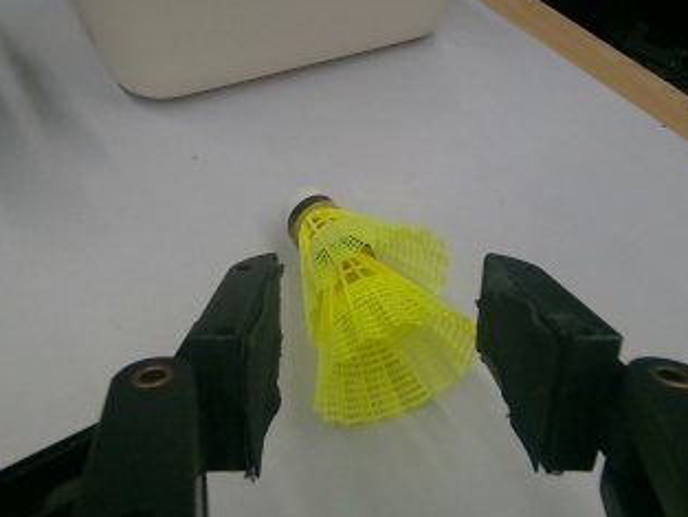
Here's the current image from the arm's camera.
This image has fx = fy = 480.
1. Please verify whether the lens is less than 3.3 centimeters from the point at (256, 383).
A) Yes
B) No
B) No
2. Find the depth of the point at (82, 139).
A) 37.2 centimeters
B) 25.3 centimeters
B) 25.3 centimeters
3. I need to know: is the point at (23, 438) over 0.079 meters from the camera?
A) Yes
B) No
A) Yes
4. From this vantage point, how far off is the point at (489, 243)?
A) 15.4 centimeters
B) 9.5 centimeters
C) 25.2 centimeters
C) 25.2 centimeters
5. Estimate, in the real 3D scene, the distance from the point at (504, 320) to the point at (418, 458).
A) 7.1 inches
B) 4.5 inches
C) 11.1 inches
B) 4.5 inches
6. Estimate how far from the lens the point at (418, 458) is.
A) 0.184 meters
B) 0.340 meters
A) 0.184 meters
